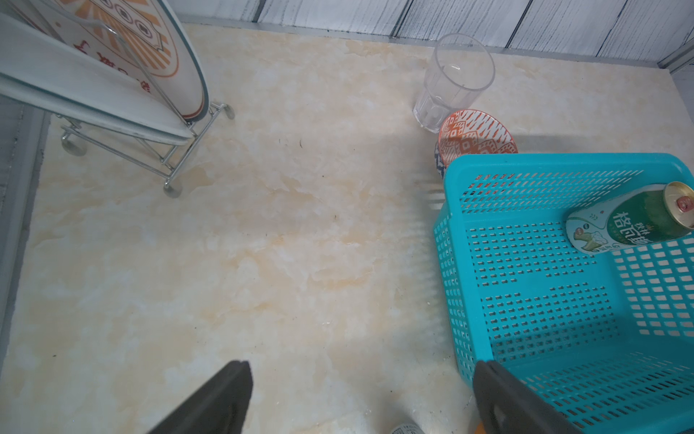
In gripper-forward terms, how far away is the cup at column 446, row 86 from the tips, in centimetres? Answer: 27.5 cm
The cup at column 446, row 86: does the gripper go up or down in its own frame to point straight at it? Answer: Up
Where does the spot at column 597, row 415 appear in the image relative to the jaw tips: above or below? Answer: Below
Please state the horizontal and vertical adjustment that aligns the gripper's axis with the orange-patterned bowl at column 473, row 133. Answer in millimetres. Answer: Right 166 mm / up 45 mm
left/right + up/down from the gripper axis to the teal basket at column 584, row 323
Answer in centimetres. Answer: Right 32.2 cm / down 17.6 cm
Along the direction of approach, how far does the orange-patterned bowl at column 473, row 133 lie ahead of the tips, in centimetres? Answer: 29.3 cm
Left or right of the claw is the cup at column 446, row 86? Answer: Right
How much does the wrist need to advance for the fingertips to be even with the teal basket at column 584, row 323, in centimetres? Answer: 18.3 cm
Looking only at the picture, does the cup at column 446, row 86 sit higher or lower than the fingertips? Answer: Higher
